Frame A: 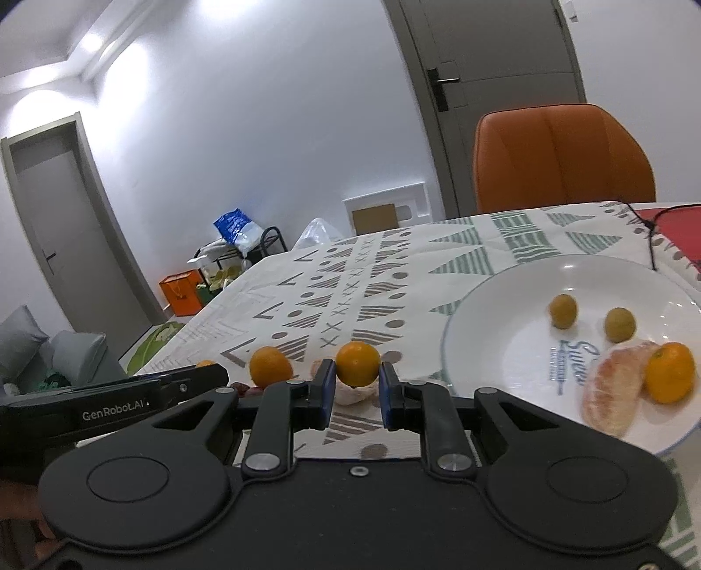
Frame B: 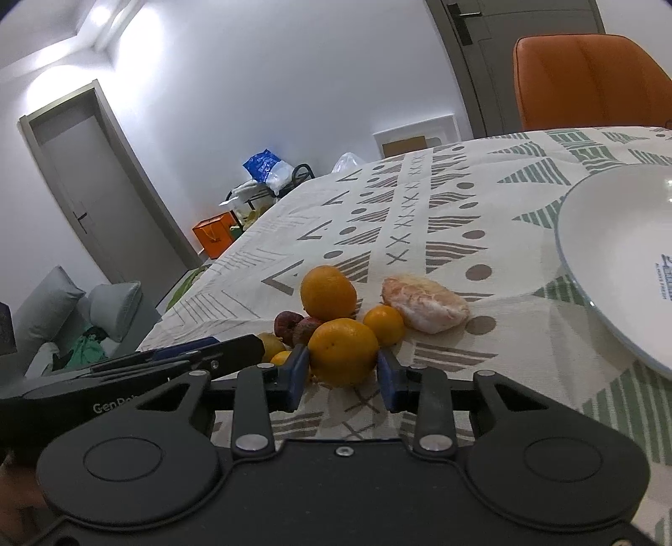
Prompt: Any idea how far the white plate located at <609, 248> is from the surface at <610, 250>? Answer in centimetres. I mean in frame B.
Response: 0.2 cm

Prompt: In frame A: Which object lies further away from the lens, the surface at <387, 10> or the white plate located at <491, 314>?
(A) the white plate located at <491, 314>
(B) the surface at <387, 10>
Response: B

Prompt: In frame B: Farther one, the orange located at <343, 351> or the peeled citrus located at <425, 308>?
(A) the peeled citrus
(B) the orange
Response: A

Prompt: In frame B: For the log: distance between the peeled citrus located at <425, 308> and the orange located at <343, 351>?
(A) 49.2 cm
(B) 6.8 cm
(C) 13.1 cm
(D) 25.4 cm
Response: B

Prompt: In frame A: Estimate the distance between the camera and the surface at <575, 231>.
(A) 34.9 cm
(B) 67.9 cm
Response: A

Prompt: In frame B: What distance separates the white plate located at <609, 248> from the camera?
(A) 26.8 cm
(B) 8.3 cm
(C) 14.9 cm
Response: C

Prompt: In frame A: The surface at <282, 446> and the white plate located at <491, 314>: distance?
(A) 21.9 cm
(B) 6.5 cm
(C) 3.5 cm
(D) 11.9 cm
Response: A

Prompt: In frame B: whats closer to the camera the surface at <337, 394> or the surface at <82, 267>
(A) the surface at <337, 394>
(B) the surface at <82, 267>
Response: A

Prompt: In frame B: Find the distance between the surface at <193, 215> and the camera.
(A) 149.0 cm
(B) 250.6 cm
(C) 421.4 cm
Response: B

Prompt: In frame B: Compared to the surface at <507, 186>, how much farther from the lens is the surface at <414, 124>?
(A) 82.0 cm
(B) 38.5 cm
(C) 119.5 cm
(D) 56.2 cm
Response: C

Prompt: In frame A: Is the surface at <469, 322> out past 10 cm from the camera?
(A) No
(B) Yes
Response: B

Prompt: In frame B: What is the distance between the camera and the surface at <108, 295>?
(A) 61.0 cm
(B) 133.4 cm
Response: B

